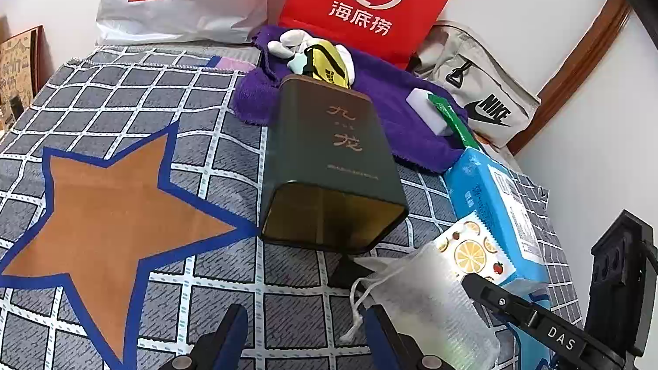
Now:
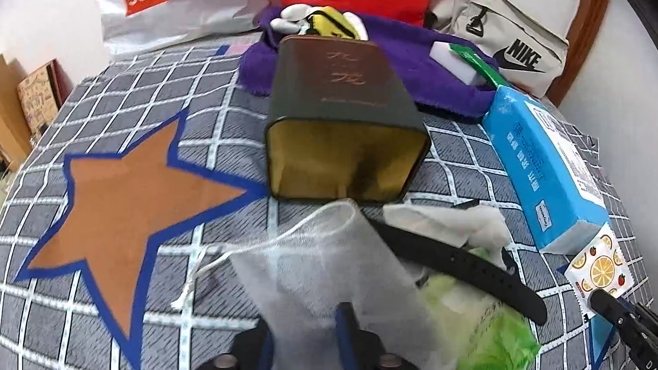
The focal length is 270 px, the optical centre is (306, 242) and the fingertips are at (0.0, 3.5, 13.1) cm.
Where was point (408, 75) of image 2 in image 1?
[391, 130]
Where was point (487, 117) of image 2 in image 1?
[449, 172]
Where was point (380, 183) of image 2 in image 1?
[352, 235]
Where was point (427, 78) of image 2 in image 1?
[406, 132]
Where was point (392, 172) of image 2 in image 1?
[366, 230]
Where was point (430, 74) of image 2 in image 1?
[409, 129]
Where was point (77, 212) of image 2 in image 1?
[57, 219]
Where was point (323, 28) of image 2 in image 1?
[320, 65]
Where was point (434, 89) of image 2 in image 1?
[410, 144]
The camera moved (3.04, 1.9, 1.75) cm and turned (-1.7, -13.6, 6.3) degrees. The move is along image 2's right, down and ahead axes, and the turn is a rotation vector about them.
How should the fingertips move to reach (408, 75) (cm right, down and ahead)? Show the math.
In image 1: (391, 130)
Lens distortion: too large to triangulate
Depth ≈ 19.0 cm
Right of the camera ≈ 8.9 cm
Down from the camera ≈ -14.6 cm
Offset = (right, down, depth) - fingertips = (8.9, -14.6, 19.0) - (0.0, 3.5, 13.1) = (8.9, -18.1, 5.9) cm
If I closed now, would that point be between the fingertips? no
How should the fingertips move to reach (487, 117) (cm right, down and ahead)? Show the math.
In image 1: (449, 172)
Lens distortion: too large to triangulate
Depth ≈ 21.2 cm
Right of the camera ≈ 18.9 cm
Down from the camera ≈ -13.1 cm
Offset = (right, down, depth) - fingertips = (18.9, -13.1, 21.2) - (0.0, 3.5, 13.1) = (18.9, -16.6, 8.1) cm
If I closed now, would that point be between the fingertips? no
